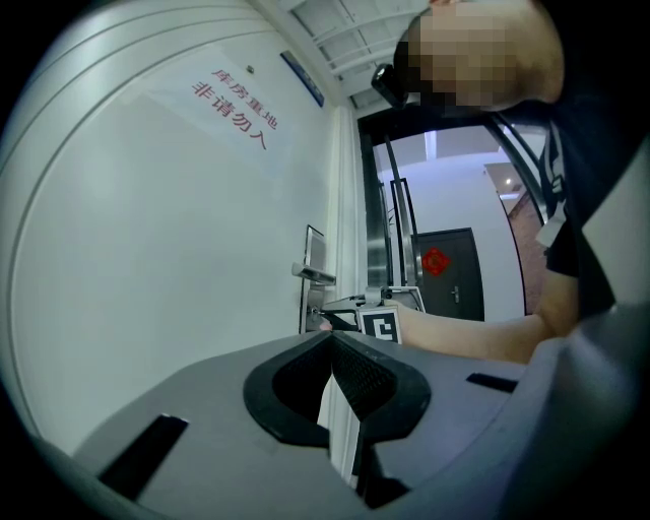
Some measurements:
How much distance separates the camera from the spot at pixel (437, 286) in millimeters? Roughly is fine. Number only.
2837
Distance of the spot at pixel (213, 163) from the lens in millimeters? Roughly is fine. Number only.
173
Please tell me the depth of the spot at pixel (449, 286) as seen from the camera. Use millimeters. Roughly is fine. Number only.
2721
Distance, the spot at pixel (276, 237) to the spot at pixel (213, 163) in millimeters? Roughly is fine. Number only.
163
